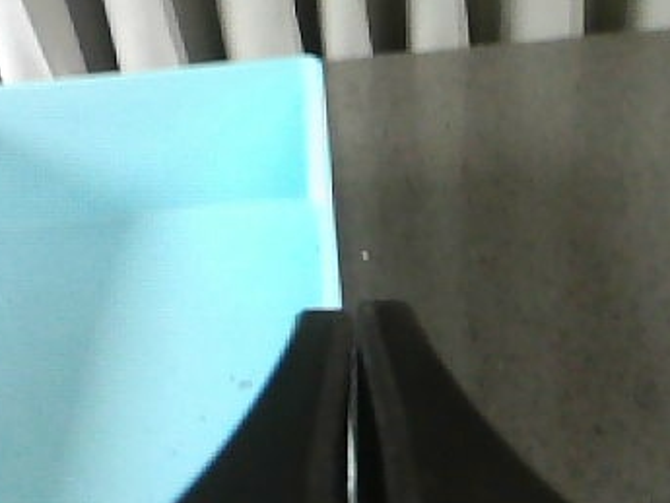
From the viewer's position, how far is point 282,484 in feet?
0.258

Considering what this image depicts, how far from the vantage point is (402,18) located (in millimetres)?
767

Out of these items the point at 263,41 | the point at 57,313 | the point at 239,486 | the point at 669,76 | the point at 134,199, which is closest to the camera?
the point at 239,486

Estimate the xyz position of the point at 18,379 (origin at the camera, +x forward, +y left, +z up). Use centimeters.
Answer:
(50.7, 16.0, -6.3)

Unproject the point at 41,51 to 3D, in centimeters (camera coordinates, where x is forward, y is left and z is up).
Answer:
(74.6, 23.0, 15.7)

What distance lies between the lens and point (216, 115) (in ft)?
1.856

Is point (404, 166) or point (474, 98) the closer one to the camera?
point (404, 166)

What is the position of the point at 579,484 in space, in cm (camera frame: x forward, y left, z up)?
(42.7, -10.6, -10.0)

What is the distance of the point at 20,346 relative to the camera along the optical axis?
526mm

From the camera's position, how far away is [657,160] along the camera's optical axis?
0.608 m

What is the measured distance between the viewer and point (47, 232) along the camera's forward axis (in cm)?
60.5

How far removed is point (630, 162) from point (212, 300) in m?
0.281

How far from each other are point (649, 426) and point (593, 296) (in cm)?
9.0

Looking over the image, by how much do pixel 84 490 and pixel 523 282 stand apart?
24.7 cm

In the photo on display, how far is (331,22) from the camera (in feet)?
2.454

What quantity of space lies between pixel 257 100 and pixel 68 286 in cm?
15.1

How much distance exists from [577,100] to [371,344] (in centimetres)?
60.9

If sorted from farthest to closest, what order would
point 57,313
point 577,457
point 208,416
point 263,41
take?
point 263,41 > point 57,313 > point 208,416 > point 577,457

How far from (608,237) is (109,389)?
0.287 metres

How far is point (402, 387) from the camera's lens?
9.3cm

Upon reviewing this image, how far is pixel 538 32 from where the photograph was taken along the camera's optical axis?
29.78 inches

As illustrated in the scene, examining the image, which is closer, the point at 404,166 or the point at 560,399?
the point at 560,399

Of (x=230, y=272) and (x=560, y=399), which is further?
(x=230, y=272)
